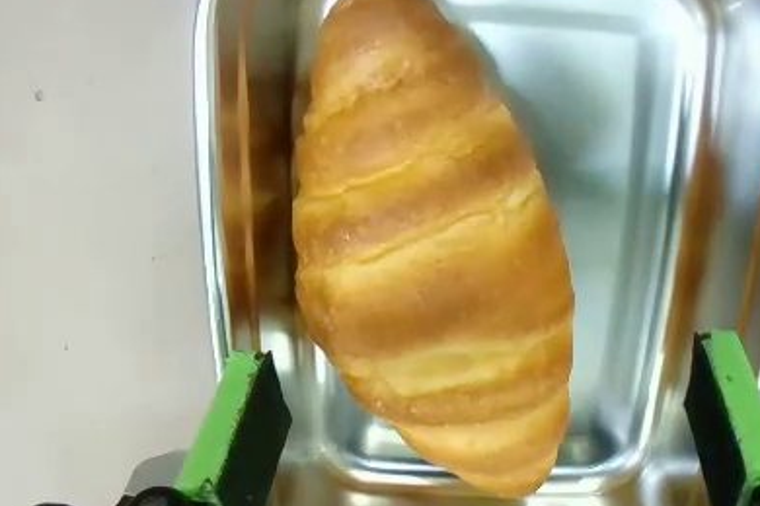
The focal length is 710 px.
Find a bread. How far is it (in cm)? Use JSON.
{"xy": [427, 234], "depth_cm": 15.3}
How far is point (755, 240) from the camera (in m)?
0.16
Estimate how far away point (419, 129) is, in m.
0.15
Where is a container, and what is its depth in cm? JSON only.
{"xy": [757, 22], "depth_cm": 14.8}
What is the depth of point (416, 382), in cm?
16.1
